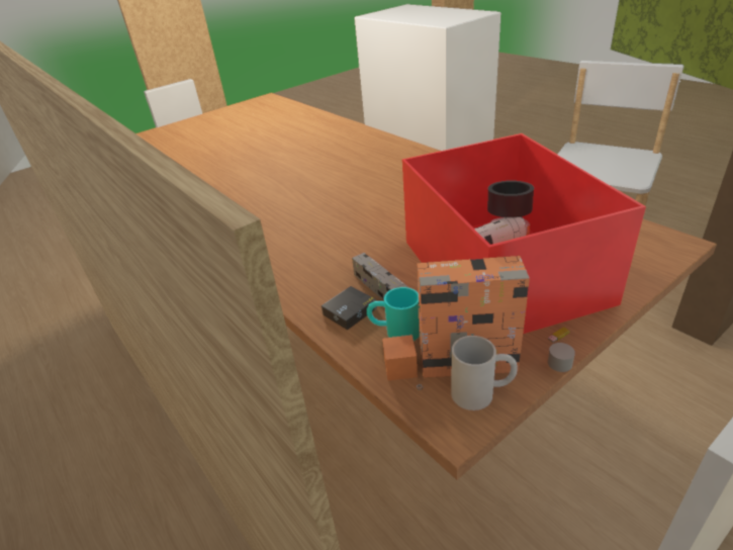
[request] Give me the range from the camera to the point at column 62, row 124.
A) 77 cm B) 54 cm
[reply] A
[request] Next: depth of the box seen at column 374, row 275 minus depth of the mug seen at column 478, row 377.
A) 42 cm B) 86 cm C) 60 cm D) 29 cm
[reply] D
[request] If you stretched a string from the box seen at column 374, row 275 straight to the mug seen at column 478, row 377, how long would it be?
A) 111 cm B) 194 cm C) 37 cm D) 64 cm
[reply] C
